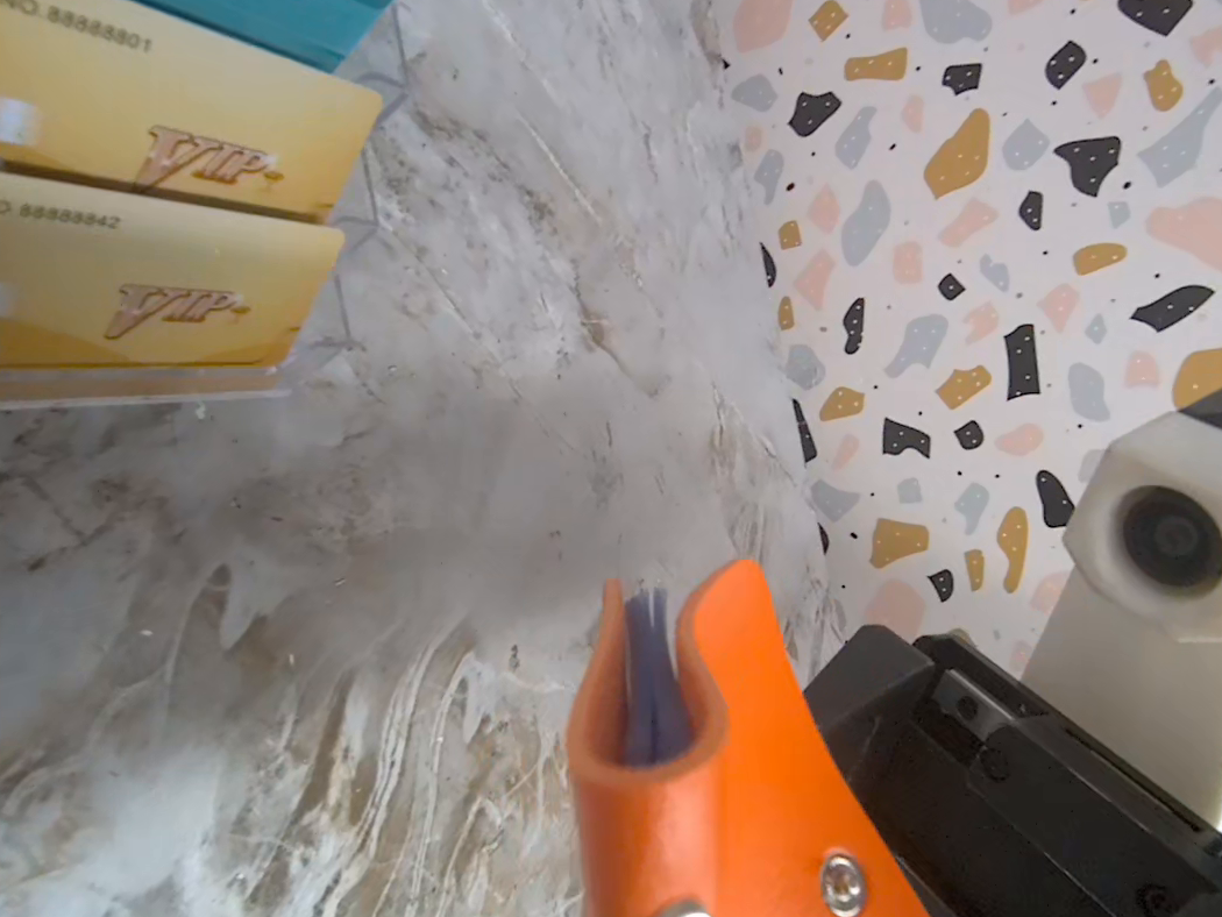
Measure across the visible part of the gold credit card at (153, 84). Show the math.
Actual size ≈ 3.6 cm
Edge pixels: (117, 184), (178, 18)
Size in the image = √((178 - 117)² + (184 - 18)²) = 177 px
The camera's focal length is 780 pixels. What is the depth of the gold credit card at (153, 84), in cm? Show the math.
Distance from the camera = focal length × actual size / size in the image = 780 × 3.6 / 177 = 15.9 cm
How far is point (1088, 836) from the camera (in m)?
0.164
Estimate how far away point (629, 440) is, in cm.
41.3
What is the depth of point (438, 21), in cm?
33.2
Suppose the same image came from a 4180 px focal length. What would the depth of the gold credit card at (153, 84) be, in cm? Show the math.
Distance from the camera = focal length × actual size / size in the image = 4180 × 3.6 / 177 = 85.0 cm
